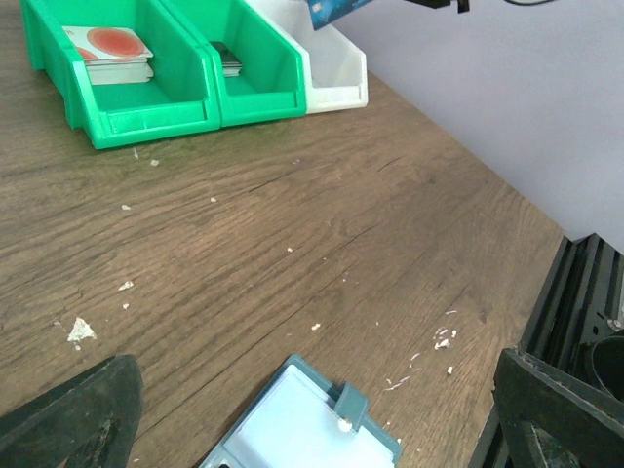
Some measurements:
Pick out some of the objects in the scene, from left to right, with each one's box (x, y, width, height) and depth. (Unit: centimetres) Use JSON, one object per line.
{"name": "green plastic bin", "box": [21, 0, 200, 148], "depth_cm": 40.1}
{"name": "stack of cards", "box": [63, 26, 90, 59], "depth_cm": 38.2}
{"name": "white paper scrap", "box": [67, 318, 30, 25], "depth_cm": 24.5}
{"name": "green plastic bin", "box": [161, 0, 145, 126], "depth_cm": 48.3}
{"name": "stack of cards", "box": [211, 41, 31, 36], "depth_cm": 49.4}
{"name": "white plastic bin", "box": [247, 0, 121, 113], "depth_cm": 55.8}

